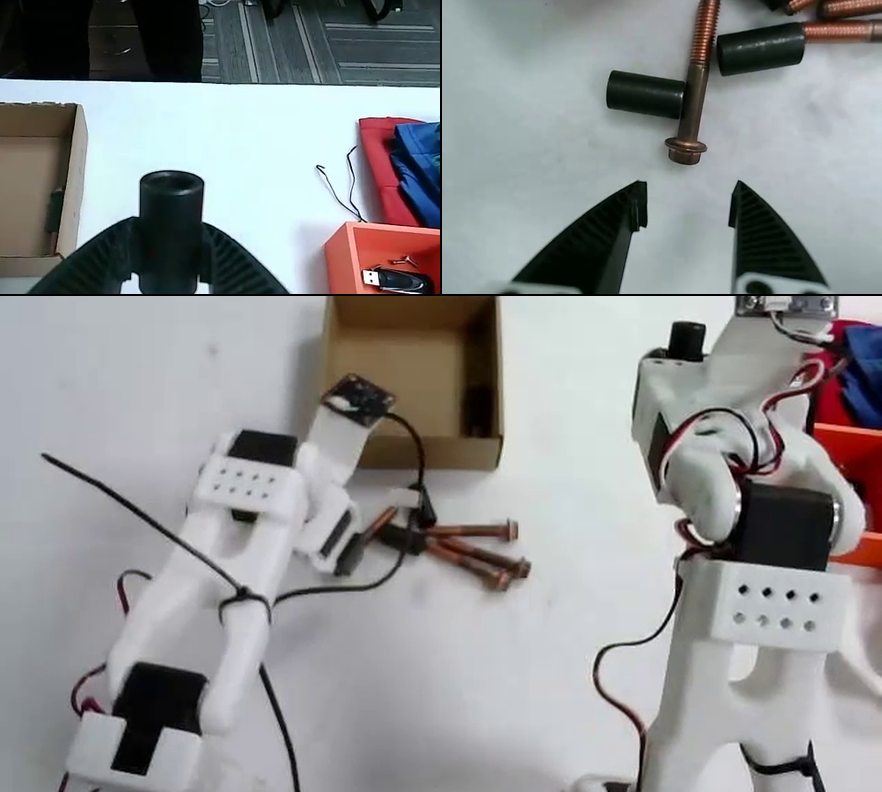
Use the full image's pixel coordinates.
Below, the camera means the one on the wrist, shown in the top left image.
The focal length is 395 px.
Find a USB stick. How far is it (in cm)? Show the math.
Location: (395, 279)
Endpoints: (396, 291), (399, 270)
Size in the image = √((399 - 396)² + (291 - 270)²) = 21 px
Actual size ≈ 1.9 cm
Distance = focal length · actual size / size in the image = 395 · 1.9 / 21 = 35.7 cm
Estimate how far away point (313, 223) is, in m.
0.38
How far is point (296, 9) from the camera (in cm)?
151.5
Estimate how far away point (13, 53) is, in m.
1.39
